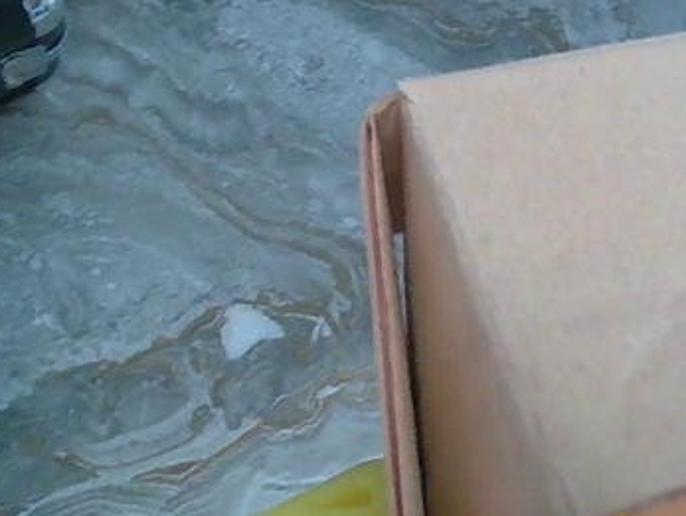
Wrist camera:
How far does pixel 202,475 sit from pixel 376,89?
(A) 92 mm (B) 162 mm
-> B
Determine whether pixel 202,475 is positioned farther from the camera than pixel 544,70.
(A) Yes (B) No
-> A
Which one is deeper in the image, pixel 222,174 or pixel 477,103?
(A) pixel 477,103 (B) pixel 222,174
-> B
